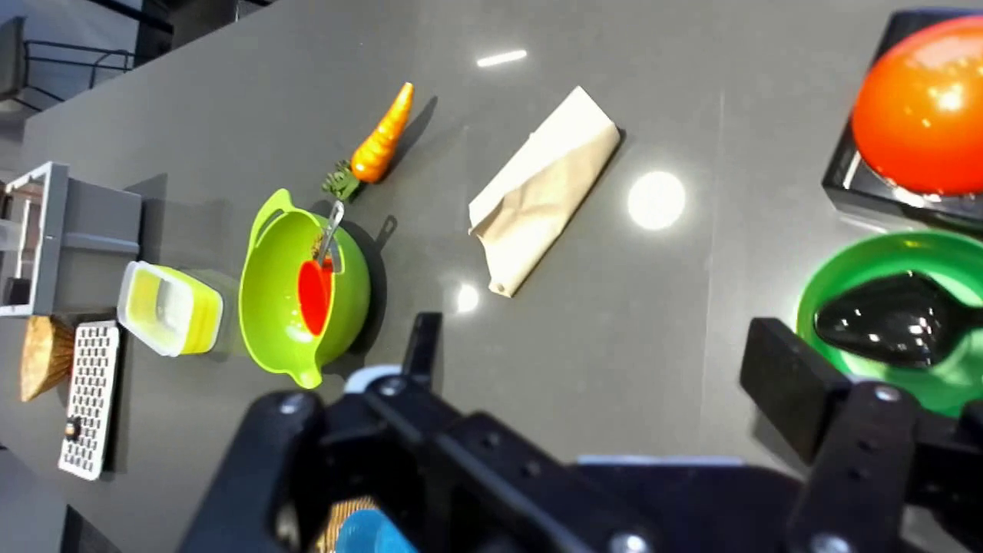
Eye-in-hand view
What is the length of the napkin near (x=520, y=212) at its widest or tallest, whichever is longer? 0.170 m
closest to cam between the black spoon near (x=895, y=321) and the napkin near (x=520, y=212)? The black spoon
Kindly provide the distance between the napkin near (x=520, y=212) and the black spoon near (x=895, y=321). 0.287 m
